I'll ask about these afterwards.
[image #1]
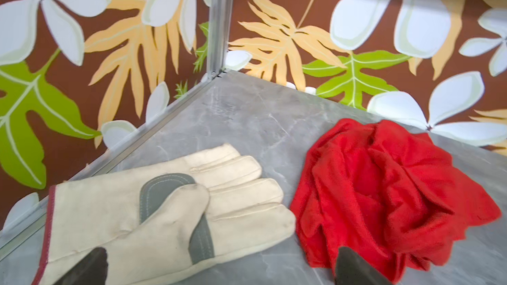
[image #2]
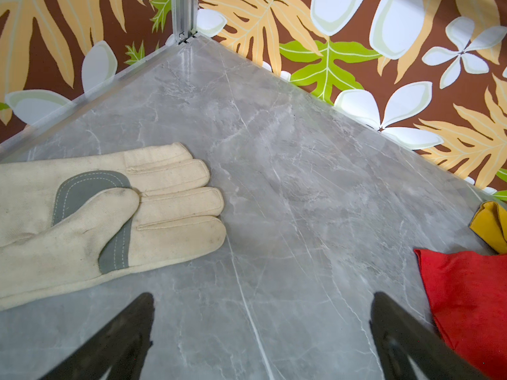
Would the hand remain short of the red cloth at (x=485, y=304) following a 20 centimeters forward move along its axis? No
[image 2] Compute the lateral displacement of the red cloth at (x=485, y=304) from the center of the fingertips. 27.2 centimeters right
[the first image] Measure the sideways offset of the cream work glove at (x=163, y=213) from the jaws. 5.6 centimeters left
